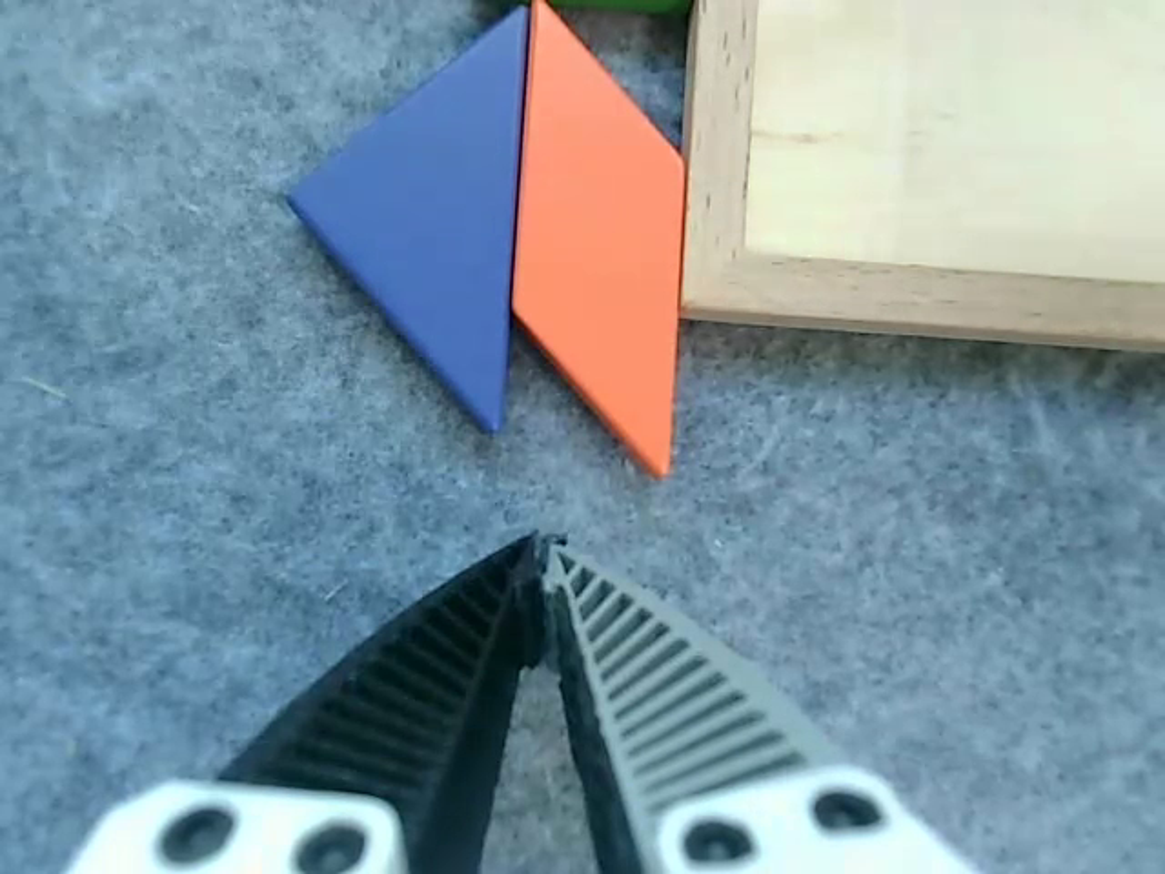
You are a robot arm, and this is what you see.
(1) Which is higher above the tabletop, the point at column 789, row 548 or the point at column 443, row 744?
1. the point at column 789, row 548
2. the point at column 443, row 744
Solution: 2
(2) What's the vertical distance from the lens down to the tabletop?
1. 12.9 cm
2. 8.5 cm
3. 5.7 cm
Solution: 1
